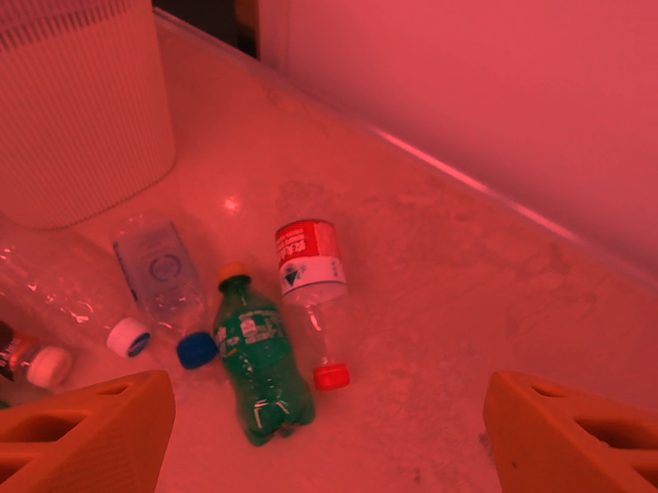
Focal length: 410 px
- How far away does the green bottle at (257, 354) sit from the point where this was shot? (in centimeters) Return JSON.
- {"answer_cm": 32.5}
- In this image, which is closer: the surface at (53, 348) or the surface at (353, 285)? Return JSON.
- {"answer": "surface at (53, 348)"}
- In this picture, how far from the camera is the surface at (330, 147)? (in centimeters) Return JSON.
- {"answer_cm": 55.7}
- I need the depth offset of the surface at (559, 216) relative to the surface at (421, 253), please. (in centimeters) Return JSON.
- {"answer_cm": 10.5}
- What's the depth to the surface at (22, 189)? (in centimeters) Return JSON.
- {"answer_cm": 38.0}
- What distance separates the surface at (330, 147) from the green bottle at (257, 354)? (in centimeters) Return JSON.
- {"answer_cm": 32.7}
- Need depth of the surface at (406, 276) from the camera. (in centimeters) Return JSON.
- {"answer_cm": 44.9}
